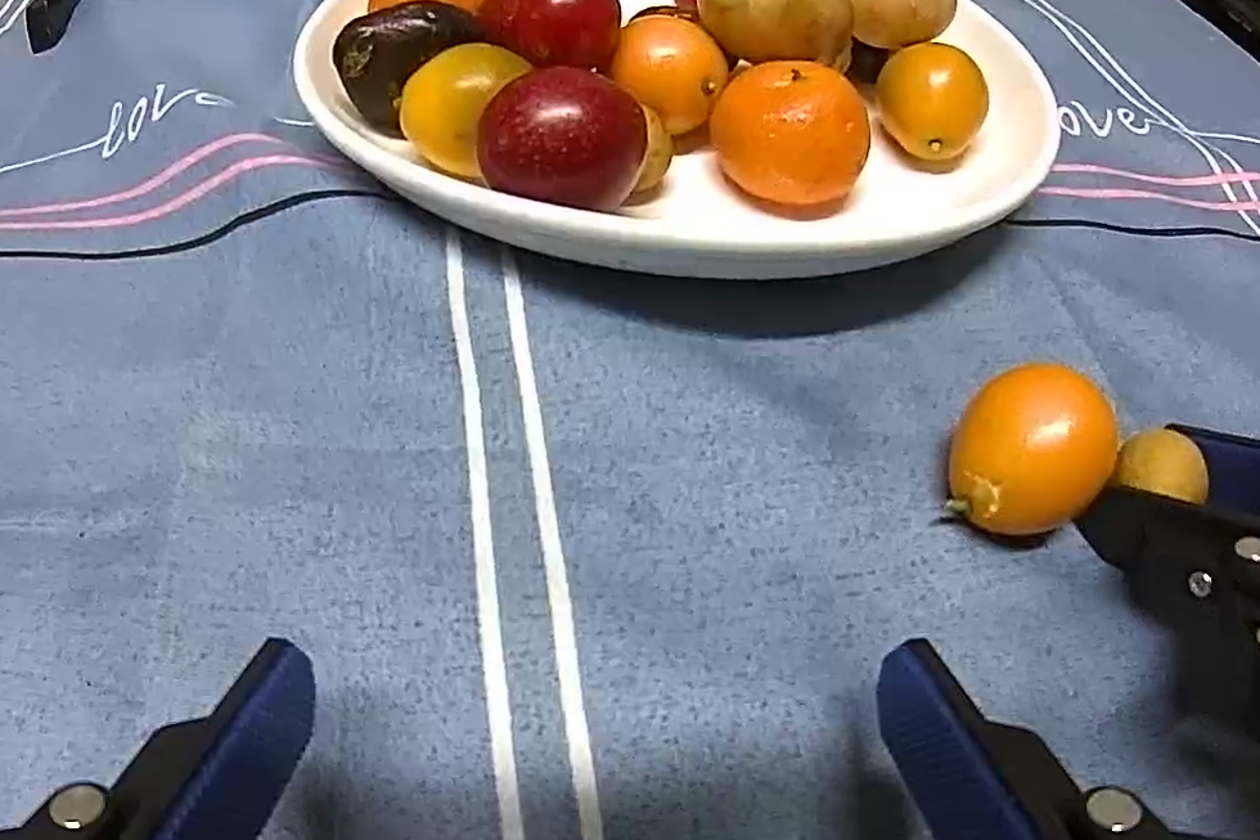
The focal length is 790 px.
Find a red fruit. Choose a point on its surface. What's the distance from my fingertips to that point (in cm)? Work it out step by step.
Where the fingertips would meet: pixel (591, 635), depth: about 13.1 cm
Red fruit: pixel (567, 138), depth: about 16.5 cm
Forward = object depth - fingertip depth = 16.5 - 13.1 = 3.4 cm
Right of the fingertips: about -0.5 cm
Down from the fingertips: about -9.8 cm
Distance = sqrt(forward^2 + right^2 + down^2) = sqrt(3.4^2 + (-0.5)^2 + (-9.8)^2) = 10.4 cm
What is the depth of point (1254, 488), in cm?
13.6
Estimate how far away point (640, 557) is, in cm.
15.1
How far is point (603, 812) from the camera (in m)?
0.12
